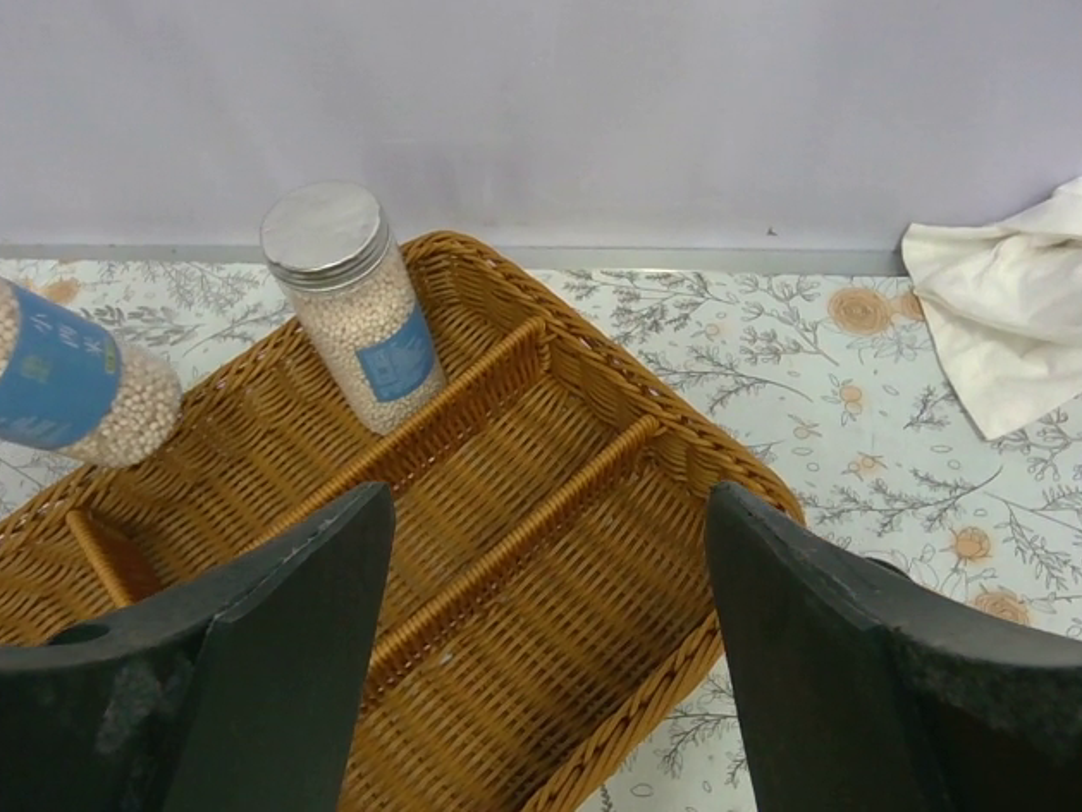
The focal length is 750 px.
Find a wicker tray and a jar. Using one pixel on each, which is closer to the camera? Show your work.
Wicker tray: pixel (580, 647), depth ≈ 38.1 cm
Jar: pixel (331, 248), depth ≈ 32.5 cm
Depths: 32.5 < 38.1
Closer: jar
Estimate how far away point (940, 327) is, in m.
0.467
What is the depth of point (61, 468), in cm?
46.9
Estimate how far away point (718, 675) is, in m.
0.374
